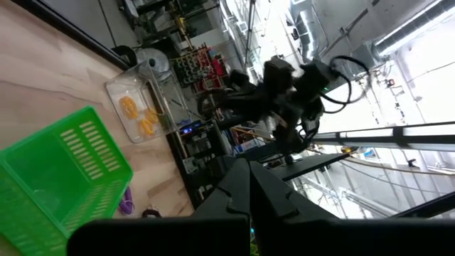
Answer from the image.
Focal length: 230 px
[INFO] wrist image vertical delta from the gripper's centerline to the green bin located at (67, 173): Down 10.3 centimetres.
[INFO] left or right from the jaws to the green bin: Left.
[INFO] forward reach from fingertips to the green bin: 16.8 centimetres.
